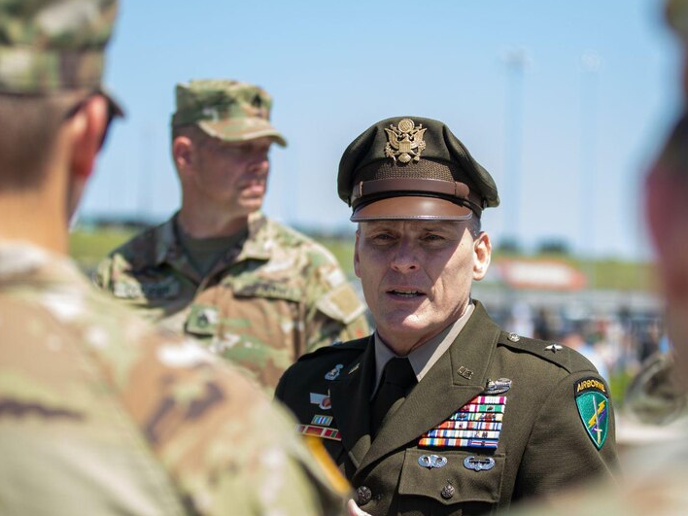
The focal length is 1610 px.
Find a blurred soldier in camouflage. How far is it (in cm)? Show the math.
Position in the image: (232, 245)
Opposite edges: (182, 85), (277, 383)
Size in the image = sqrt((277 - 182)^2 + (383 - 85)^2) = 313 px
True size: about 70.1 cm
Depth = focal length * true size / size in the image = 1610 * 70.1 / 313 = 360.6 cm
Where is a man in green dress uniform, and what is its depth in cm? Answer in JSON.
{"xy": [438, 363], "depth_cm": 262.9}
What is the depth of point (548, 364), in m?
2.592
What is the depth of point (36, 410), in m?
1.709
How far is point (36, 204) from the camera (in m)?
1.767
